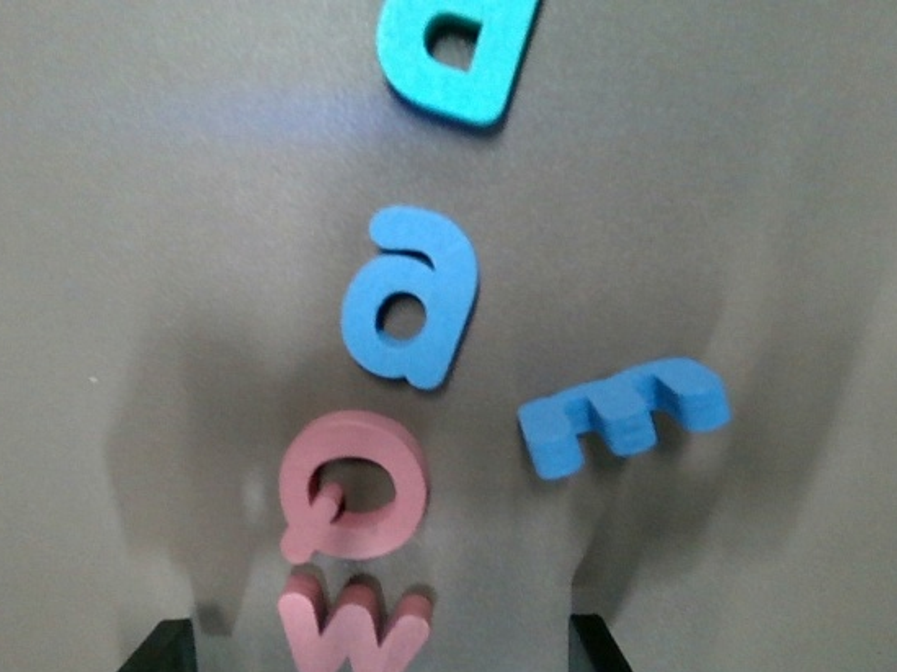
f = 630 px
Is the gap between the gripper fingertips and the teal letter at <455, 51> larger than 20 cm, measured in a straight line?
No.
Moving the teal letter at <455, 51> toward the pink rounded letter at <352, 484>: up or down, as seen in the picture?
down
